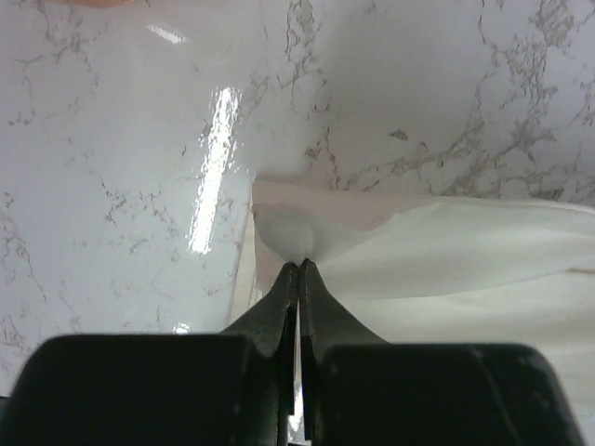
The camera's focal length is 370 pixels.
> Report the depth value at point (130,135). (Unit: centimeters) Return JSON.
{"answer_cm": 24.6}
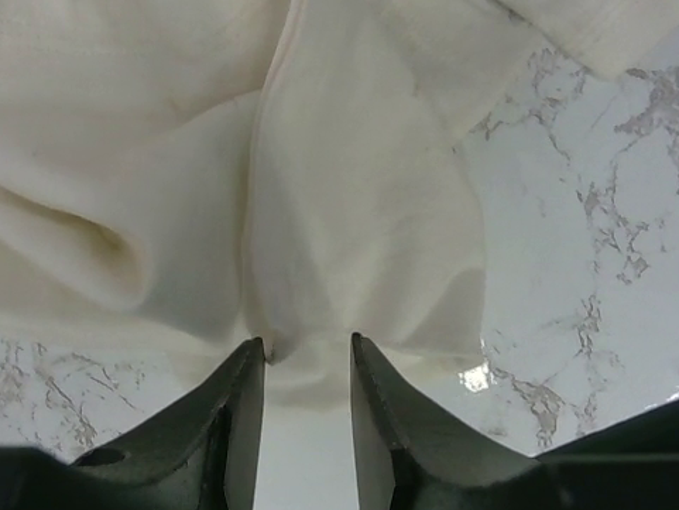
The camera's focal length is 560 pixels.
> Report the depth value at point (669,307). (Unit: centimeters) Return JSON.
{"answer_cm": 21.8}
